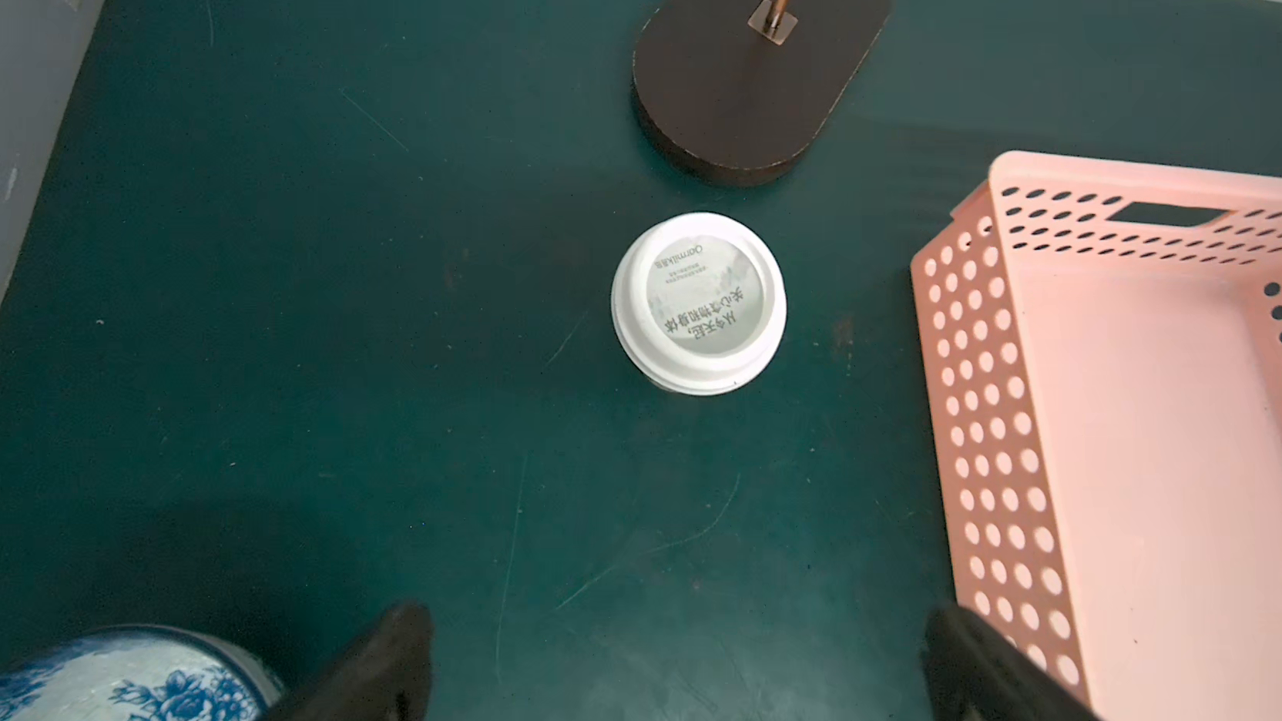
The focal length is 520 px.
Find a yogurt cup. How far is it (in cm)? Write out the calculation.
Position in the image: (696, 288)
Endpoints: (698, 212), (698, 394)
Span in the image = 394 − 212 = 182 px
True span ≈ 7.0 cm
Depth = focal length × true span ÷ span in the image = 520 × 7.0 ÷ 182 = 20.0 cm
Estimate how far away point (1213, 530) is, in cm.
29.2
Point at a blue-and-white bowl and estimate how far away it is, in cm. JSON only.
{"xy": [105, 718], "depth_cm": 18.7}
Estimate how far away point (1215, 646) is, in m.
0.28
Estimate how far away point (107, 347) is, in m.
0.24
